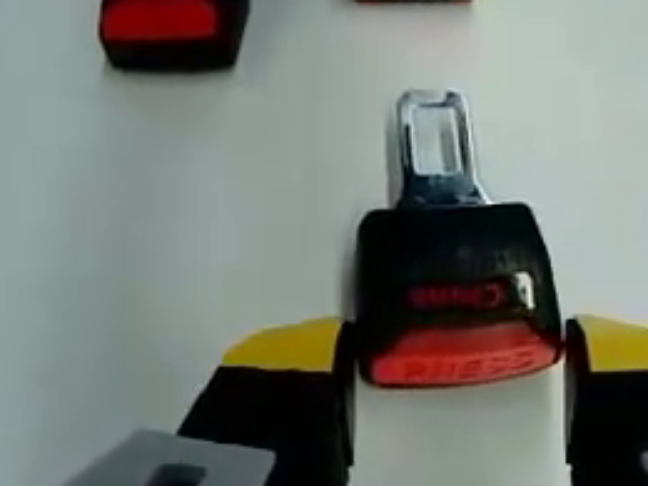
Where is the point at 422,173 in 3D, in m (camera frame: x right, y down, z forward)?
(0.029, -0.020, 0.151)

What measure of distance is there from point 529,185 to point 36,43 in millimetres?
207

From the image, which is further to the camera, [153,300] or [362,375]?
[153,300]

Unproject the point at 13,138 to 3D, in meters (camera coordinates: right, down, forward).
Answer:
(-0.124, -0.031, 0.180)

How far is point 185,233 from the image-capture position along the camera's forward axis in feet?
0.536

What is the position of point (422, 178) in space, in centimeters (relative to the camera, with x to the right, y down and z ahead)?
(2.8, -1.9, 15.0)

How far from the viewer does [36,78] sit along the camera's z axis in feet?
0.621

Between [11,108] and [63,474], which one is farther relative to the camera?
[11,108]

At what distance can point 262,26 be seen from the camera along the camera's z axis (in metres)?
0.189

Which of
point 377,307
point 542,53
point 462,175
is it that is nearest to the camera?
point 377,307

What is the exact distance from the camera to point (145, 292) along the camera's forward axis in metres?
0.158

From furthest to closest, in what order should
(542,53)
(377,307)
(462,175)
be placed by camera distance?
(542,53)
(462,175)
(377,307)

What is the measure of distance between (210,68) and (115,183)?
0.170 ft

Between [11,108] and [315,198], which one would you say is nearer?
[315,198]

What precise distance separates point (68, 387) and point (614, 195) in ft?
0.608

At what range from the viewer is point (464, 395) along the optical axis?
0.141m

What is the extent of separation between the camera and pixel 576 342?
10.6 centimetres

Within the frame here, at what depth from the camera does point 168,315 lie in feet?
0.508

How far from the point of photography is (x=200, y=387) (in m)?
0.147

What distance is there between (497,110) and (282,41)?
8.3 centimetres

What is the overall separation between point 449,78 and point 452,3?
0.038 meters

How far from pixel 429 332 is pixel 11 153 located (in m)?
0.164

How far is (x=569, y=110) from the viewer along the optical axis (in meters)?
0.167
